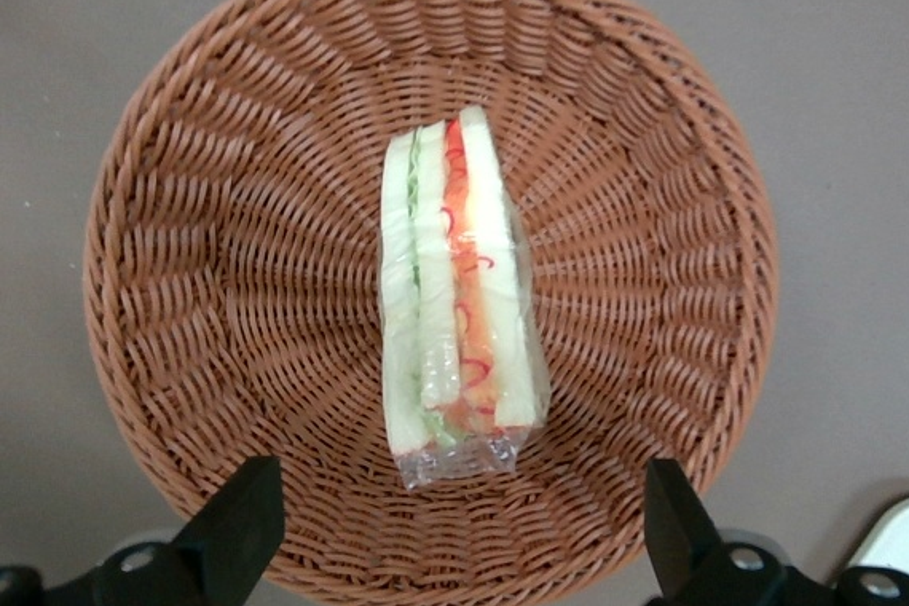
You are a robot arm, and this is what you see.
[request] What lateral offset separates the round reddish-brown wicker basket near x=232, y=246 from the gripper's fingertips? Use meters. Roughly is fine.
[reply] left by 0.12
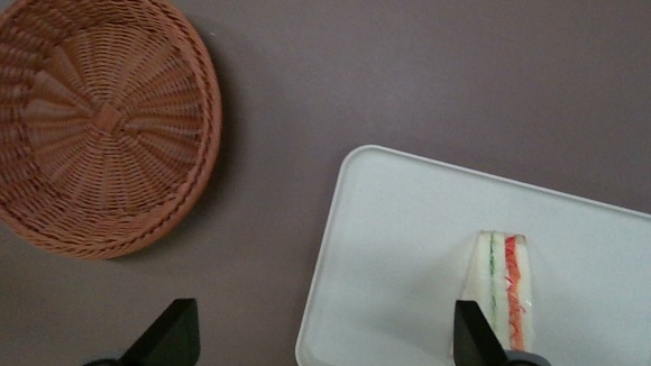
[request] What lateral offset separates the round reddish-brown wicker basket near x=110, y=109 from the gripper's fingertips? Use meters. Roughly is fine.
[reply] left by 0.27
